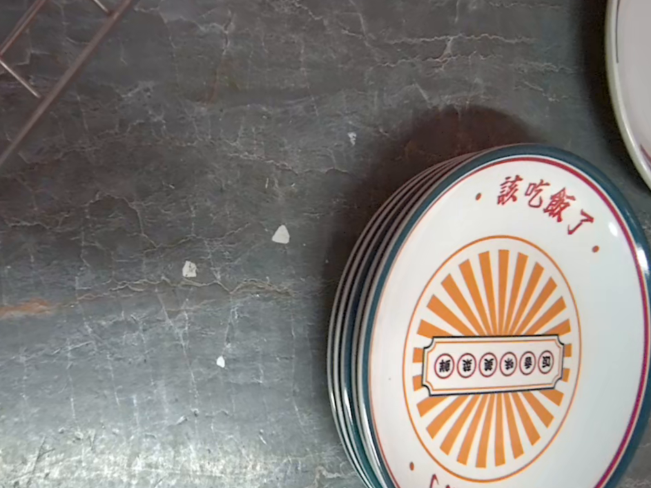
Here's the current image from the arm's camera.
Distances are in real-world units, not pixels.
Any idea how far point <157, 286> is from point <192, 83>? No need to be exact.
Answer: 9 centimetres.
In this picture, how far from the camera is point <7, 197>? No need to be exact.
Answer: 16 centimetres.
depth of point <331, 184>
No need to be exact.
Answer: 24 centimetres.
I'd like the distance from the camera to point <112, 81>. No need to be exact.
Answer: 18 centimetres.
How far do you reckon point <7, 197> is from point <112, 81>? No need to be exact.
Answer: 6 centimetres.
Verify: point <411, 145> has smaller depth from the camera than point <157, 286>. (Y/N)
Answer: N.
